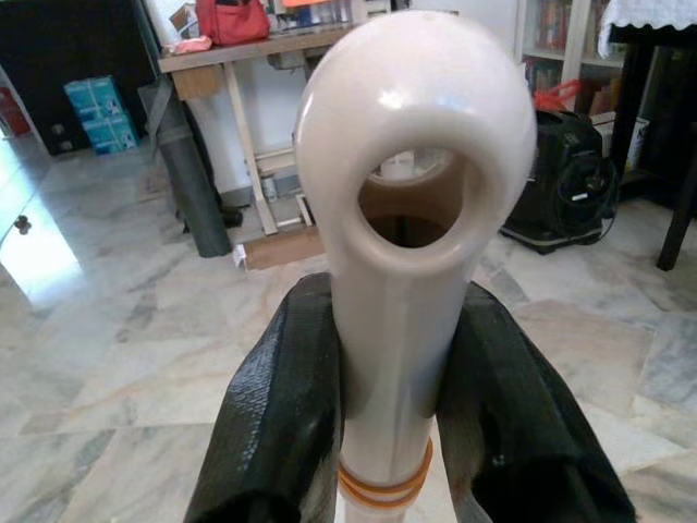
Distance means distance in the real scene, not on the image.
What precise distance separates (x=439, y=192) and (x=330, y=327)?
28 mm

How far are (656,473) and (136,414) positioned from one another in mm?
1114

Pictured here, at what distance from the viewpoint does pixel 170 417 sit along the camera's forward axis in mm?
1042

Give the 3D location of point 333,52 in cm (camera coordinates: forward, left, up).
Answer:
(6.6, 0.3, 3.1)

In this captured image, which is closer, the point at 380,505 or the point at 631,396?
the point at 380,505

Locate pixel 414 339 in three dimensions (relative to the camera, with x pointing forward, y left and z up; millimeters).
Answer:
(68, -10, -12)

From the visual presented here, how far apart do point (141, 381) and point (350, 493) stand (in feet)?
3.96

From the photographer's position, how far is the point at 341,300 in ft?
0.22

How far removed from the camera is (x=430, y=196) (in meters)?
0.07

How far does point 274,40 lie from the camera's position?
1.33m

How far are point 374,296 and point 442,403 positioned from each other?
1.19 inches

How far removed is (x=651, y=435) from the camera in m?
0.90

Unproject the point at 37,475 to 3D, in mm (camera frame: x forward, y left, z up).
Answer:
(953, 671, -462)

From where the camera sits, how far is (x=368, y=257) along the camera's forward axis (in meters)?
0.06

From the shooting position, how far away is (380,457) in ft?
0.30

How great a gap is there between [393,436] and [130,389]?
122.8cm

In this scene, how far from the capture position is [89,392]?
44.65 inches

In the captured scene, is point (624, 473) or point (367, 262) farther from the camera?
point (624, 473)

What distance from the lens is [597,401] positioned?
38.26 inches

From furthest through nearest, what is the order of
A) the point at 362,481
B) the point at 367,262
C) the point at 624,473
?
the point at 624,473 → the point at 362,481 → the point at 367,262

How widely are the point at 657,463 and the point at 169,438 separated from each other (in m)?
1.01

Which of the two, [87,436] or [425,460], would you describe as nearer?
[425,460]

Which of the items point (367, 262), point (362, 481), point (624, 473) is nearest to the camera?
point (367, 262)
